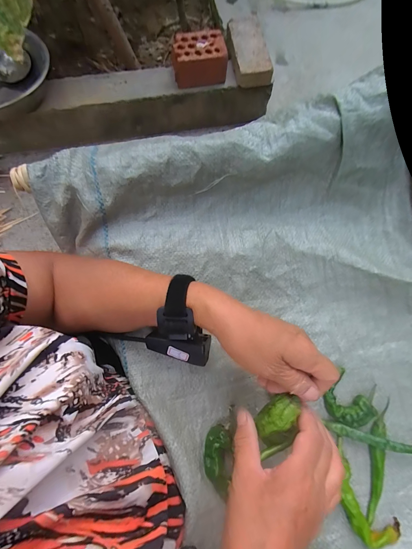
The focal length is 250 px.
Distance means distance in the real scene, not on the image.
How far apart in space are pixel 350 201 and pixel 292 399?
0.29 m

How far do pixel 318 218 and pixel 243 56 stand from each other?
2.384ft

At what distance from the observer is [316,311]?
345 millimetres

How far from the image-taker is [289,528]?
184 millimetres

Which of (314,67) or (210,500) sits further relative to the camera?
(314,67)

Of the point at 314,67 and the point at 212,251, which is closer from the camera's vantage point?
the point at 212,251

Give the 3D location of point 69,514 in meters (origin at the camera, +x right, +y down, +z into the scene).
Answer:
(-0.085, 0.149, 0.154)

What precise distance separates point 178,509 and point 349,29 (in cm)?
168.4

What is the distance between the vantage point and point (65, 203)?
0.951ft

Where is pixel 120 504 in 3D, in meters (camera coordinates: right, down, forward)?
(-0.064, 0.172, 0.186)

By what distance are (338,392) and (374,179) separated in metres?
0.29

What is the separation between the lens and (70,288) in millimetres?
266

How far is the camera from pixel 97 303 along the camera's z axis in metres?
0.26

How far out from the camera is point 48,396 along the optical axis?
0.18 metres

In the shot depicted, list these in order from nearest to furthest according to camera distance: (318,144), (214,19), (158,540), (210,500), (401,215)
(158,540) → (210,500) → (318,144) → (401,215) → (214,19)

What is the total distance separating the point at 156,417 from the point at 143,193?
0.861 ft

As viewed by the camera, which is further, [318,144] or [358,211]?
[358,211]

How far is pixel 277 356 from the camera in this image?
0.21 m

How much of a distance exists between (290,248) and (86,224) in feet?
0.87

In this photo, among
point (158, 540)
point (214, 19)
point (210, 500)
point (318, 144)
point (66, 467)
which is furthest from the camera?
point (214, 19)

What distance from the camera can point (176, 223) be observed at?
33.9 cm

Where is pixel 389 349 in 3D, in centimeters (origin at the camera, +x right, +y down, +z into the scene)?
(24.2, 10.0, 32.8)

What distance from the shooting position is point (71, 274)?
0.27 metres
